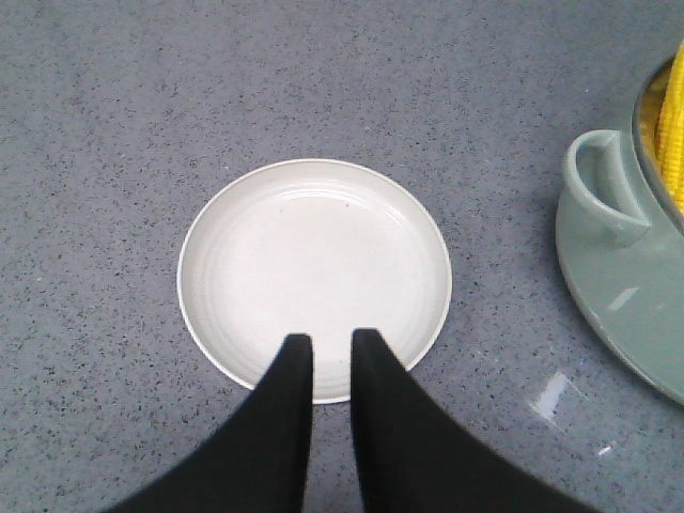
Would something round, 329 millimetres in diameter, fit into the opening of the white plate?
no
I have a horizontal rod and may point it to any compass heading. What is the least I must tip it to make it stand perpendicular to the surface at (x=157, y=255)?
approx. 90 deg
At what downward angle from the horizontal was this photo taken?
approx. 60 deg
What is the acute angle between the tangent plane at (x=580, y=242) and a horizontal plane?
approx. 89 deg
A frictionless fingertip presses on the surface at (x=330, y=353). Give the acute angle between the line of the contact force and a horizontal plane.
approx. 85 deg
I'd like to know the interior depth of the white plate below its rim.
approx. 20 millimetres
